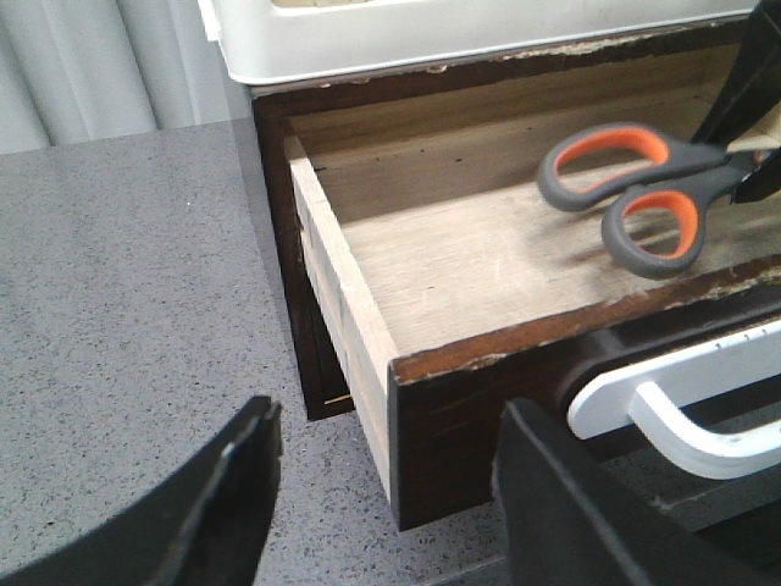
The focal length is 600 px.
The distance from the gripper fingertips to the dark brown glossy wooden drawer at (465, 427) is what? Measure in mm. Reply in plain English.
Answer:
It measures 62 mm.
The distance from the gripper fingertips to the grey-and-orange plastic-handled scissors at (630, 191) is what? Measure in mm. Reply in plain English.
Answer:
It measures 204 mm.
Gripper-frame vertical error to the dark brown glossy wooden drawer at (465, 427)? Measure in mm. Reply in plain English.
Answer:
Move the gripper 32 mm down.
